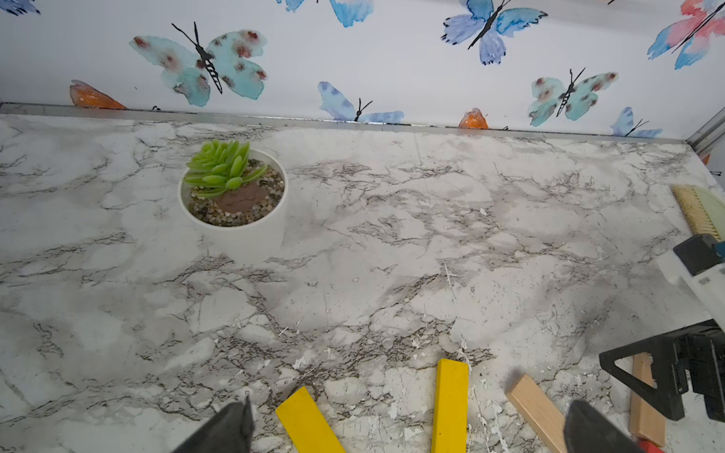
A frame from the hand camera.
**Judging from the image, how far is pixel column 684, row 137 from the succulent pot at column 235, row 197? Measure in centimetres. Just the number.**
86.0

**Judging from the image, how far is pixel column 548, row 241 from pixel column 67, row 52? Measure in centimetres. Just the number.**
63.5

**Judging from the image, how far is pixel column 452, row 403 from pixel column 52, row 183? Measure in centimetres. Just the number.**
47.4

